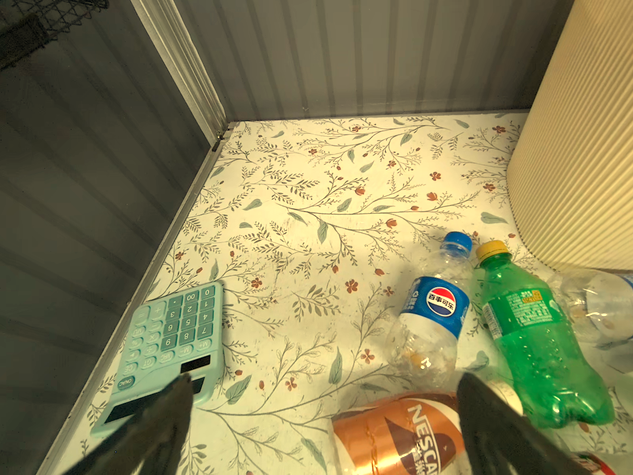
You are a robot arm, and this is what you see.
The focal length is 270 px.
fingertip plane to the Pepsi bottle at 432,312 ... 12.9cm
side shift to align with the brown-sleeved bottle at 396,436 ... right: 5.7cm
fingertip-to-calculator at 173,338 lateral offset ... left: 17.2cm
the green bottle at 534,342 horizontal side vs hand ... right
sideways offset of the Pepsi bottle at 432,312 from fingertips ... right: 10.3cm
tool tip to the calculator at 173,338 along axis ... 17.0cm
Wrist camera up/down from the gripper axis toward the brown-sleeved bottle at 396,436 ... down
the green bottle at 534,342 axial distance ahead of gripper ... 10.1cm
